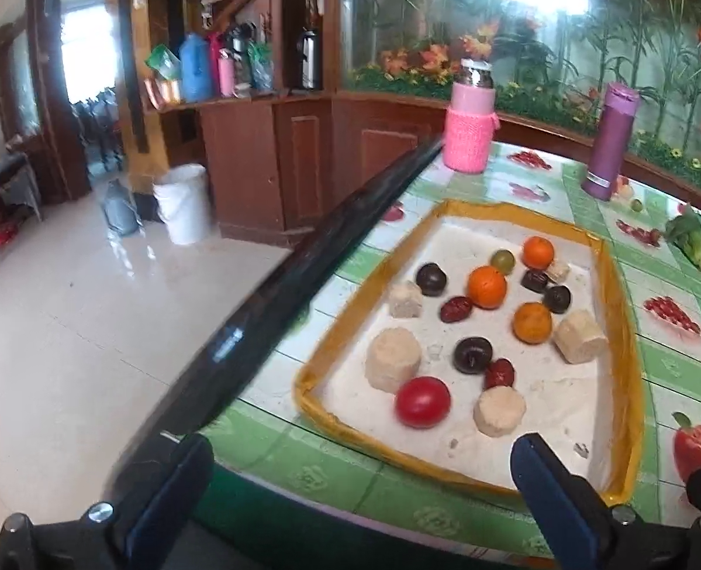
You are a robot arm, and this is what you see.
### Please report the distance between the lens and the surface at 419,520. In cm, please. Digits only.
14.2

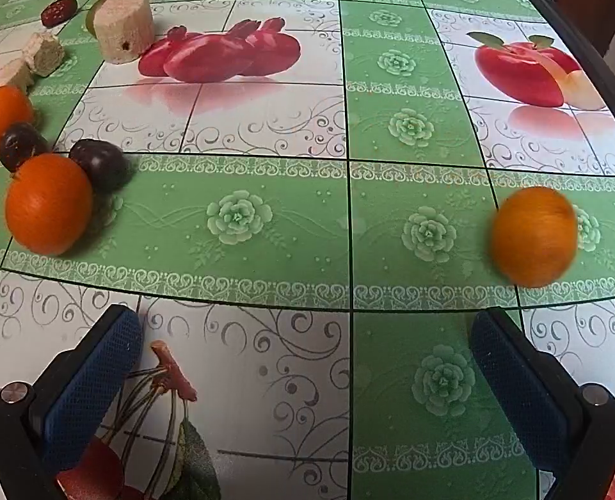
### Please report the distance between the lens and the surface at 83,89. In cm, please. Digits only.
17.0

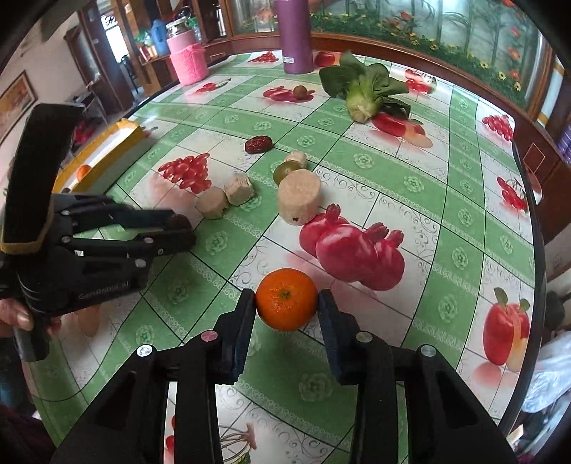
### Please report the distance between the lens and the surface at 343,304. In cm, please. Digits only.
14.3

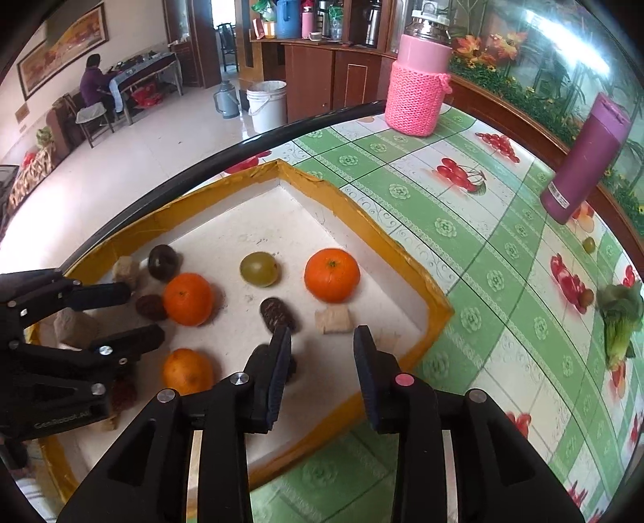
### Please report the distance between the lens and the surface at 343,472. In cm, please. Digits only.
10.8

